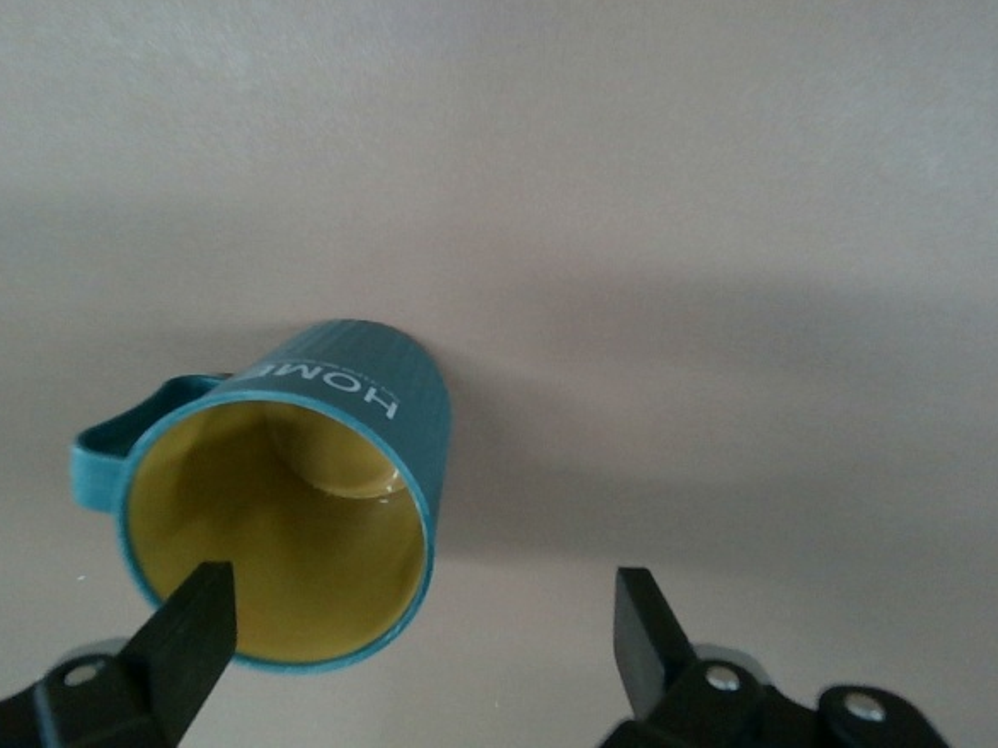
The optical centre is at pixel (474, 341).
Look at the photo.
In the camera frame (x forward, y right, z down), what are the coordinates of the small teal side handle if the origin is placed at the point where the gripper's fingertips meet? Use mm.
(28, -98, -28)
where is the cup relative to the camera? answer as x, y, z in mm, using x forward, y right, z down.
(268, -74, 51)
